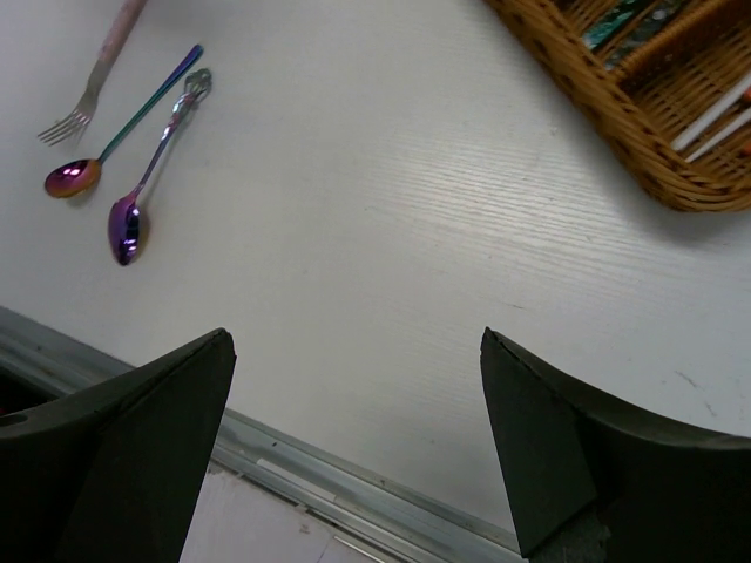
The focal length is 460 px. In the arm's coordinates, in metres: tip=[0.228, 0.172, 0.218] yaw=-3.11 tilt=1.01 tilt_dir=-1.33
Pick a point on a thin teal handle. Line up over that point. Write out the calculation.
Thin teal handle: at (196, 52)
Spot straight below the gripper: (454, 333)
Error right in the image: about -0.237 m
Error up in the image: about 0.261 m
Image right, in the arm's axes = (cos(yaw), sin(yaw)) = (cos(-3.11), sin(-3.11)) = (-1.000, -0.032)
Image up, in the arm's axes = (-sin(yaw), cos(yaw)) = (0.032, -1.000)
Move = error right * image right + error up * image up = -0.237 * (-1.000, -0.032) + 0.261 * (0.032, -1.000) = (0.245, -0.253) m
Goal = tip + move = (0.228, 0.172) + (0.245, -0.253) = (0.473, -0.081) m
Length of the move = sqrt(0.245^2 + (-0.253)^2) = 0.352 m
Lined up to begin with (within 0.02 m)? 0.352 >= 0.02, so no
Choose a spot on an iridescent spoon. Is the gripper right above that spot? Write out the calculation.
Iridescent spoon: at (126, 222)
Spot straight below the gripper: (454, 333)
Error right in the image: about -0.301 m
Error up in the image: about 0.101 m
Image right, in the arm's axes = (cos(yaw), sin(yaw)) = (cos(-3.11), sin(-3.11)) = (-1.000, -0.032)
Image up, in the arm's axes = (-sin(yaw), cos(yaw)) = (0.032, -1.000)
Move = error right * image right + error up * image up = -0.301 * (-1.000, -0.032) + 0.101 * (0.032, -1.000) = (0.304, -0.091) m
Goal = tip + move = (0.228, 0.172) + (0.304, -0.091) = (0.532, 0.081) m
Length of the move = sqrt(0.304^2 + (-0.091)^2) = 0.317 m
Lined up (within 0.02 m)? 0.317 >= 0.02, so no
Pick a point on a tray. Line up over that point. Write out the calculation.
Tray: at (616, 99)
Spot straight below the gripper: (454, 333)
Error right in the image: about 0.105 m
Error up in the image: about 0.137 m
Image right, in the arm's axes = (cos(yaw), sin(yaw)) = (cos(-3.11), sin(-3.11)) = (-1.000, -0.032)
Image up, in the arm's axes = (-sin(yaw), cos(yaw)) = (0.032, -1.000)
Move = error right * image right + error up * image up = 0.105 * (-1.000, -0.032) + 0.137 * (0.032, -1.000) = (-0.101, -0.140) m
Goal = tip + move = (0.228, 0.172) + (-0.101, -0.140) = (0.127, 0.032) m
Length of the move = sqrt((-0.101)^2 + (-0.140)^2) = 0.173 m
Lined up to begin with (within 0.02 m)? 0.173 >= 0.02, so no
